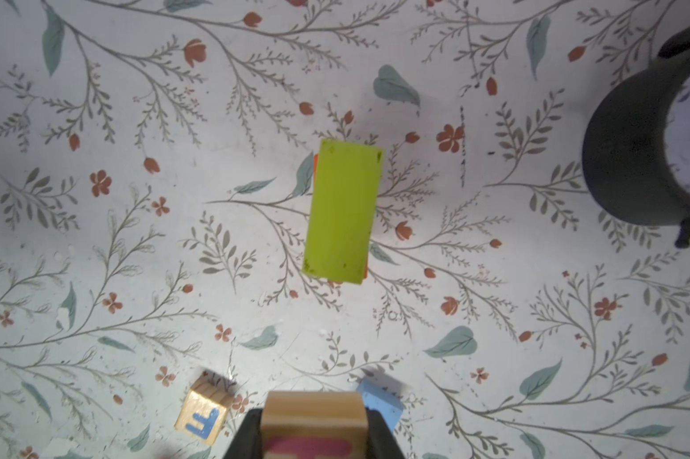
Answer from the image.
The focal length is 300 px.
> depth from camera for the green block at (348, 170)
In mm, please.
Around 135 mm
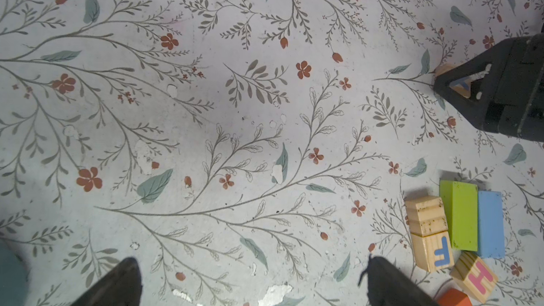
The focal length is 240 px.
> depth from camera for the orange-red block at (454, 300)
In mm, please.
Around 230 mm
